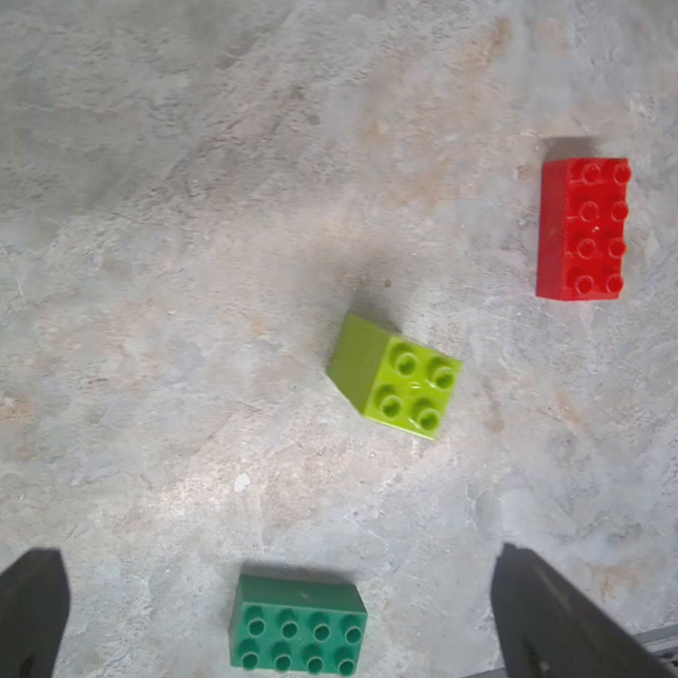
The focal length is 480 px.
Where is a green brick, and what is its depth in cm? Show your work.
Pixel: (395, 379)
Opposite edges: (372, 419), (406, 339)
Apparent span = √((406 − 372)² + (419 − 339)²) = 87 px
True span ≈ 3.1 cm
Depth = focal length × true span / apparent span = 480 × 3.1 / 87 = 17.1 cm
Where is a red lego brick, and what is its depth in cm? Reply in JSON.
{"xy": [583, 184], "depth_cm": 22.4}
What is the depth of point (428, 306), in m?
0.237
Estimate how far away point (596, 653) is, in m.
0.065
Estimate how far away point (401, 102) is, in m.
0.223
